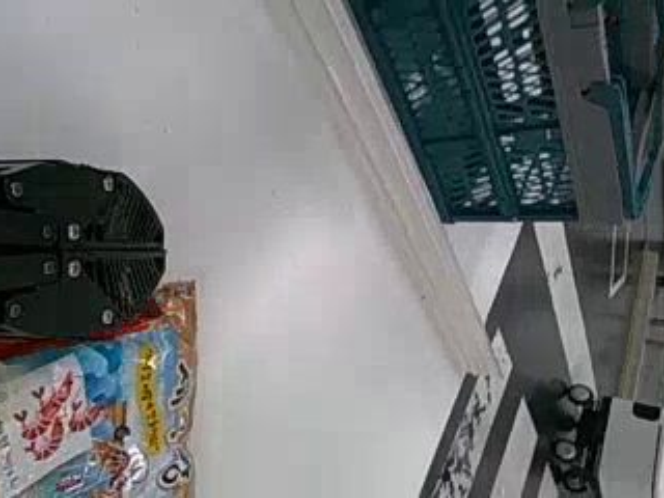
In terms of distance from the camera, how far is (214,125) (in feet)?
0.82

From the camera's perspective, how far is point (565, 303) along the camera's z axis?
3842 millimetres

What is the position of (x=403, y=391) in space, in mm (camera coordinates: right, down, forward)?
(64, 129, 414)

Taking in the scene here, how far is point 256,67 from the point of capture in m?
0.27

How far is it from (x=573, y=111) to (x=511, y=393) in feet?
9.72

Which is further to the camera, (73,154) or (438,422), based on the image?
(438,422)

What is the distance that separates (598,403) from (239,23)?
4.56 meters

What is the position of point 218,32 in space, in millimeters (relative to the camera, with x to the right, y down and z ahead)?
(-64, -122, 249)

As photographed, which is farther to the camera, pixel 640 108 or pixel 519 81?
pixel 640 108

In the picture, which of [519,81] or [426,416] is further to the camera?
[426,416]

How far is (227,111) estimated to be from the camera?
256 millimetres

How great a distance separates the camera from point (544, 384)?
3.49m

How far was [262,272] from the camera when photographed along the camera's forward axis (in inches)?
11.06

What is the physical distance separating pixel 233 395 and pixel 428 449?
0.872 feet

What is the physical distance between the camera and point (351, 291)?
35.0 cm

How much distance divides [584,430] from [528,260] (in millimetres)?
1837

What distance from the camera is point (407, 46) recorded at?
338mm

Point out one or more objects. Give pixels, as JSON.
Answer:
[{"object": "snack bag", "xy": [152, 416]}]
